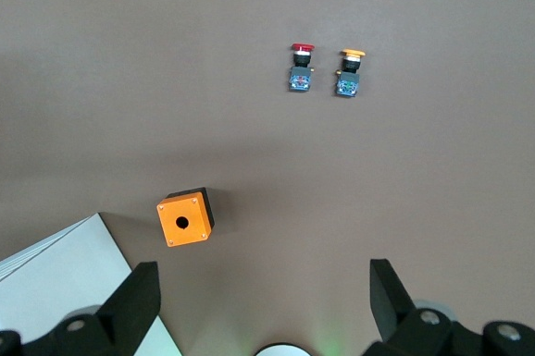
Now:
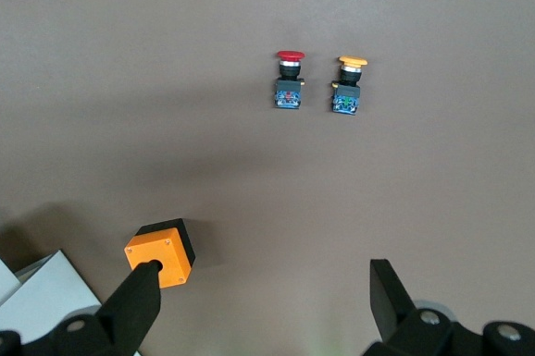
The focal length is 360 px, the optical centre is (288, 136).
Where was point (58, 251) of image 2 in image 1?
[96, 214]
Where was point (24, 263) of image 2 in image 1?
[67, 223]
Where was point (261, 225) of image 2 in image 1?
[273, 195]
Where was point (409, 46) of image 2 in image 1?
[400, 43]
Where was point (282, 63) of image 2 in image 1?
[296, 52]
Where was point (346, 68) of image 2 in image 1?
[348, 58]
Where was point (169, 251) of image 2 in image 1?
[195, 208]
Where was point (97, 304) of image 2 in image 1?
[125, 265]
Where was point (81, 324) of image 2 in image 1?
on the gripper
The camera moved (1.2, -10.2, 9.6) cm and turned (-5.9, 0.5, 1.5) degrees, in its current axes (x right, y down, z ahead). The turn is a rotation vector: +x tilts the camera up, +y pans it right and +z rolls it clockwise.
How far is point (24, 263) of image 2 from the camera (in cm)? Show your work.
Same point in image 1: (67, 223)
Lens distortion: small
Without the rotation = (67, 223) rotated by (5.9, -0.5, -1.5) degrees = (69, 191)
Disparity in y = 191 - 263 = -72 px
Pixels from centre = 191 - 136 = 55 px
Depth = (focal length * move down - pixels from centre * move ahead) / disparity = (360 * (-10.2) - 55 * 9.6) / (-72) = (-3672 - 528) / (-72) = -4200 / (-72) = 58.3 cm
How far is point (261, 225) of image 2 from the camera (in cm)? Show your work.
Same point in image 1: (273, 195)
Lens distortion: small
Without the rotation = (273, 195) rotated by (5.9, -0.5, -1.5) degrees = (271, 158)
Disparity in y = 158 - 225 = -67 px
Pixels from centre = 158 - 136 = 22 px
Depth = (focal length * move down - pixels from centre * move ahead) / disparity = (360 * (-10.2) - 22 * 9.6) / (-67) = (-3672 - 211.2) / (-67) = -3883.2 / (-67) = 58.0 cm
